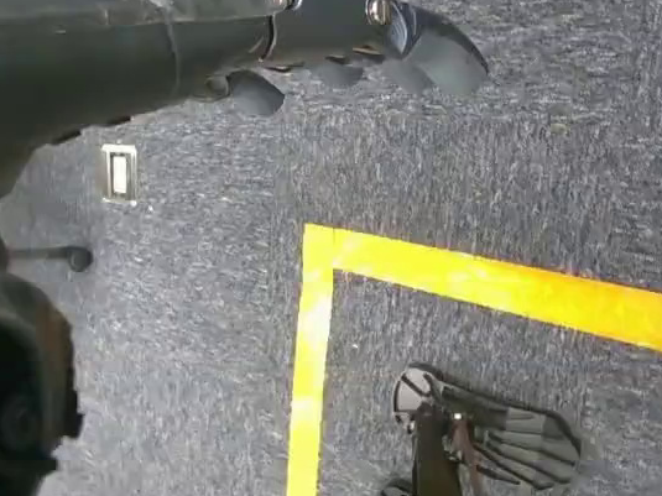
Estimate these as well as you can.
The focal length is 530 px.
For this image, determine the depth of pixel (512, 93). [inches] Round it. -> 22 in
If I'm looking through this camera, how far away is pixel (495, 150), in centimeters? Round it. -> 58 cm
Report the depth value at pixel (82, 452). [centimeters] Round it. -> 117 cm
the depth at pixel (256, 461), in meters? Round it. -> 0.86 m
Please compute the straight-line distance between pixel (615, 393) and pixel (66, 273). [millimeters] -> 1016 mm
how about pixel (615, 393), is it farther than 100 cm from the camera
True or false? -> false
